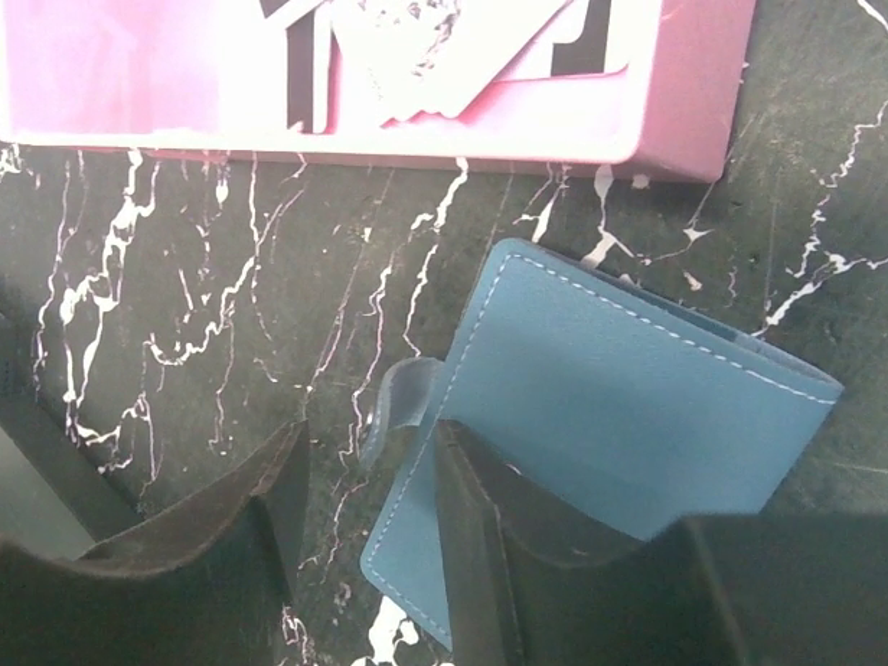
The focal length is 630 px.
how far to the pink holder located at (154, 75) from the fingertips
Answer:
155 mm.
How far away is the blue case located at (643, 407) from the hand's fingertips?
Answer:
61 mm.
